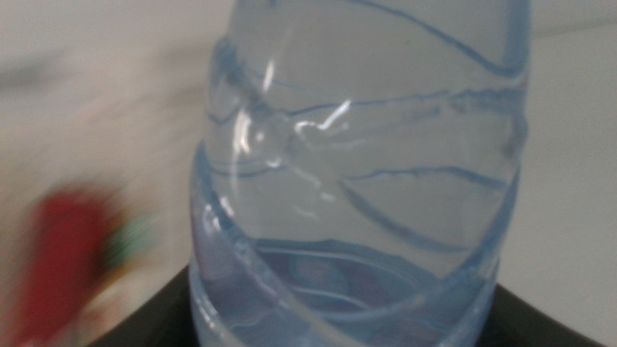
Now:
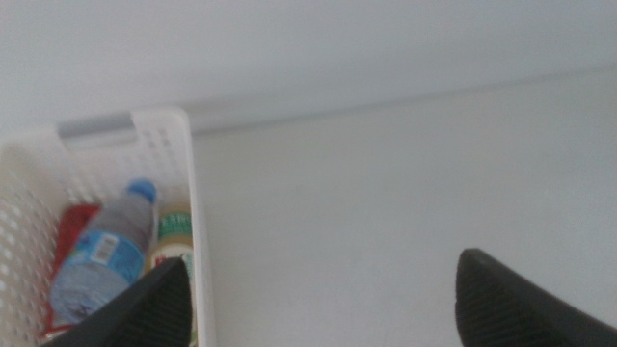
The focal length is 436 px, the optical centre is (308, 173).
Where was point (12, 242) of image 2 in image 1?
out of view
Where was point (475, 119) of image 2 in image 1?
out of view
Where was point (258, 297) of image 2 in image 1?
out of view
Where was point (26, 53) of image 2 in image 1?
out of view
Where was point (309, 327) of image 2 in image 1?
out of view
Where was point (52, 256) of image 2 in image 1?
out of view
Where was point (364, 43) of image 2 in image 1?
out of view
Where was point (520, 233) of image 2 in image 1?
out of view
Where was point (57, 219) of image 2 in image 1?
out of view
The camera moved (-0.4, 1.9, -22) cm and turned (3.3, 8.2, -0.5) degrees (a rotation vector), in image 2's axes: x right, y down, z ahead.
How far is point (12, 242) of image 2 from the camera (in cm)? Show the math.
In image 1: out of view, so can't triangulate
Estimated depth ≈ 40.7 cm
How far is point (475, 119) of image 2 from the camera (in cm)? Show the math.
In image 1: out of view, so can't triangulate
Estimated depth ≈ 64.1 cm
